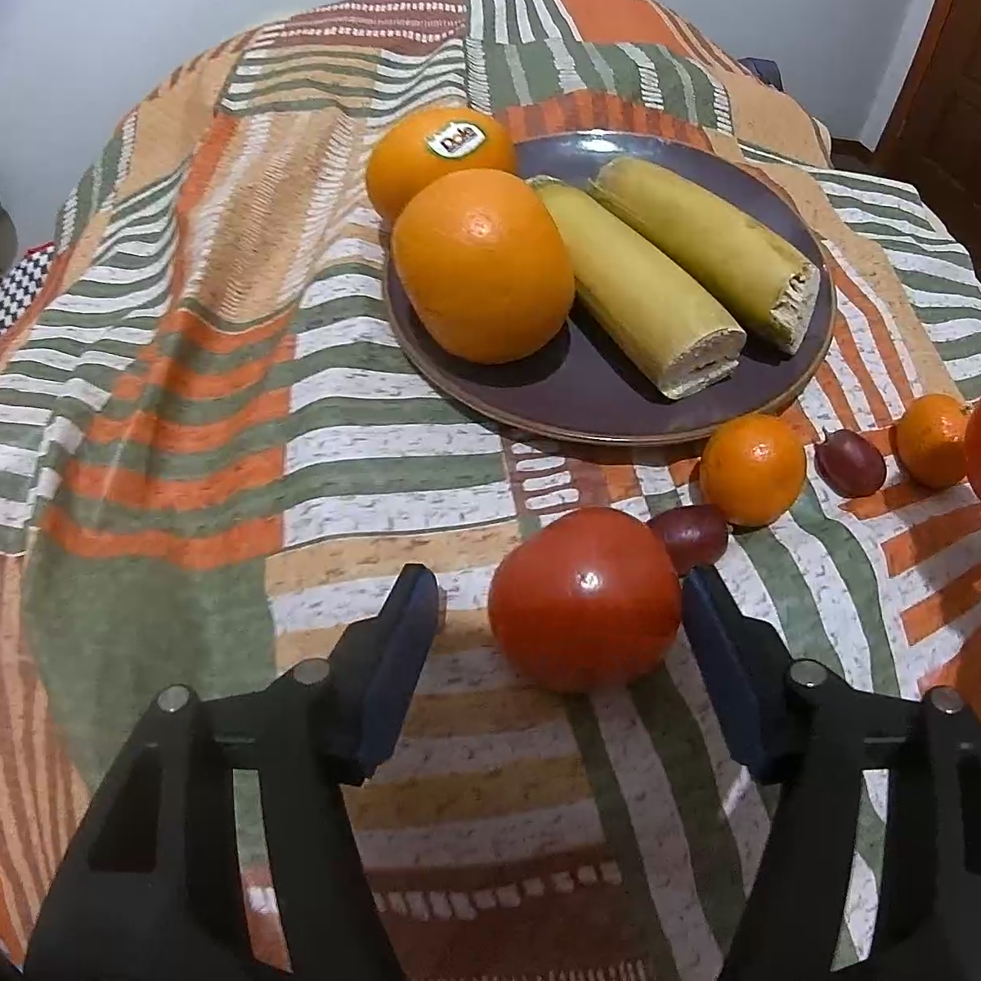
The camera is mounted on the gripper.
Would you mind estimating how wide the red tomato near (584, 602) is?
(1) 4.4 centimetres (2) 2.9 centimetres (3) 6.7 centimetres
(1)
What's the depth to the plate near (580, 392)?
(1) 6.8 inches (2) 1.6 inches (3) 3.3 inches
(1)
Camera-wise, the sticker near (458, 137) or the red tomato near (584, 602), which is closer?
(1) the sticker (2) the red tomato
(2)
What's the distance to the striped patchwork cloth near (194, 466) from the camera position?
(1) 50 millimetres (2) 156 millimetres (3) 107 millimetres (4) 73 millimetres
(2)
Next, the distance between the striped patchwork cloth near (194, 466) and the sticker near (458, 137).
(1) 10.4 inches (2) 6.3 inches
(2)
